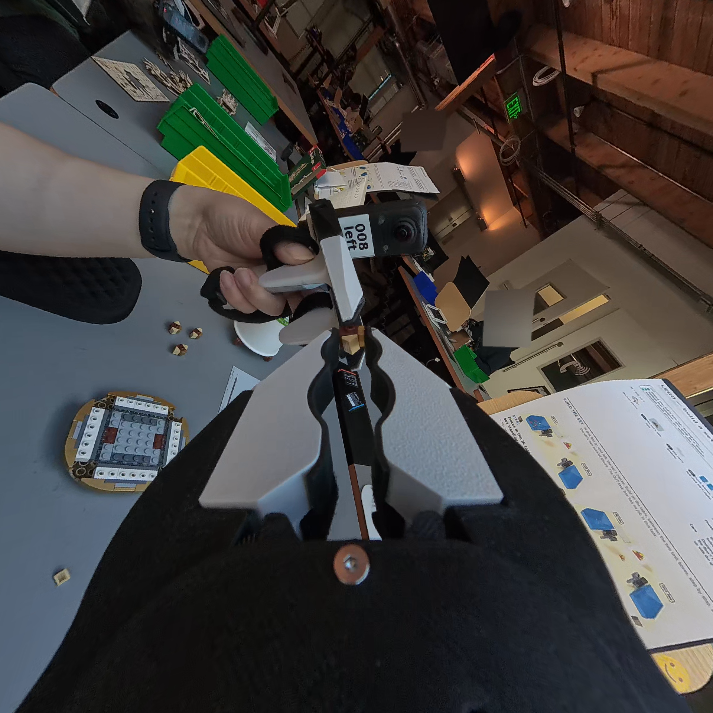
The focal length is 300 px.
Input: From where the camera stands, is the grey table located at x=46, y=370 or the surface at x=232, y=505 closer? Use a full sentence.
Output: When the grey table located at x=46, y=370 and the surface at x=232, y=505 are compared by distance to the camera, the closer is the surface at x=232, y=505.
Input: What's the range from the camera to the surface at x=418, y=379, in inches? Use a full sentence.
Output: The surface at x=418, y=379 has a depth from the camera of 3.9 in.
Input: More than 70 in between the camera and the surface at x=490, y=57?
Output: Yes
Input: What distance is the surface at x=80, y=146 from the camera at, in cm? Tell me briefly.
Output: The surface at x=80, y=146 sits 45.7 cm from the camera.
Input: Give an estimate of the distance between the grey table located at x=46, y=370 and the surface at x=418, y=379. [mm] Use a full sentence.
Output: The distance separating the grey table located at x=46, y=370 and the surface at x=418, y=379 is roughly 361 mm.
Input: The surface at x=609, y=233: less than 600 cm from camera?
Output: Yes
